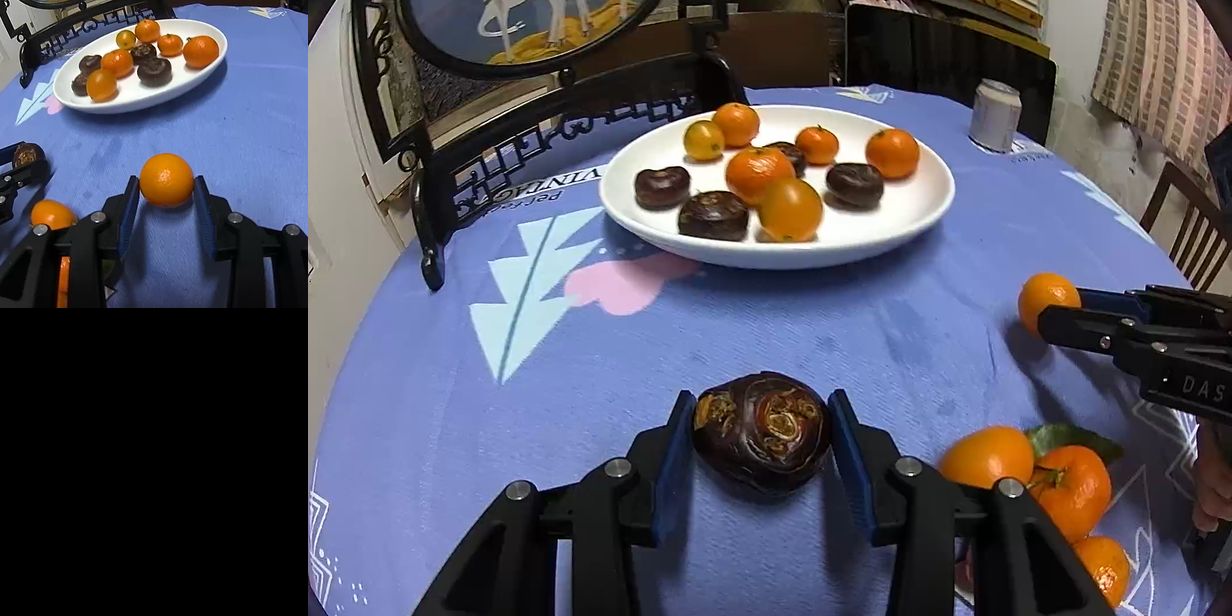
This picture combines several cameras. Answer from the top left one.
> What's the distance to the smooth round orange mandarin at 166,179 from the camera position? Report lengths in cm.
11.3
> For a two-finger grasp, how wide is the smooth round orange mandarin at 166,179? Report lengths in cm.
3.4
